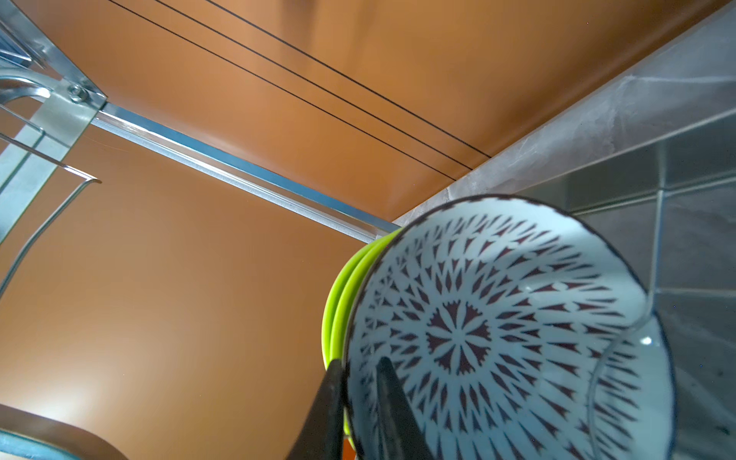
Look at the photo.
1. side-to-side offset of the patterned bowl located at x=499, y=296 from fingertips
I need it in centimetres.
6.6 cm right.
2. Please tell me how far I should go up or down in the gripper's own frame to center on the patterned bowl located at x=499, y=296. I need it in centimetres.
0.5 cm up.
